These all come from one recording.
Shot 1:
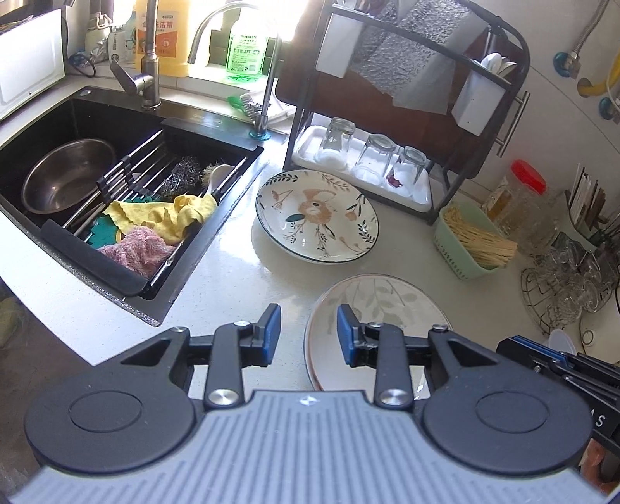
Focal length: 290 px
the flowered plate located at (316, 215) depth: 44.4 cm
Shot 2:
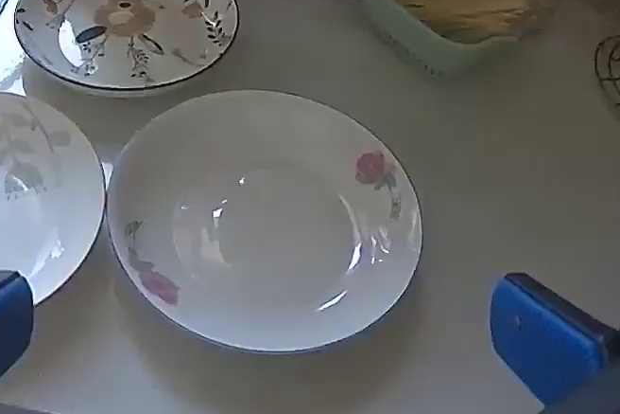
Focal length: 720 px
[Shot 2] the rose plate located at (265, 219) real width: 20.2 cm
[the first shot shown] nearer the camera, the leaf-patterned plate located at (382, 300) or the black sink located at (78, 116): The leaf-patterned plate
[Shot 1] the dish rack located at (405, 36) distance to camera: 29.8 cm
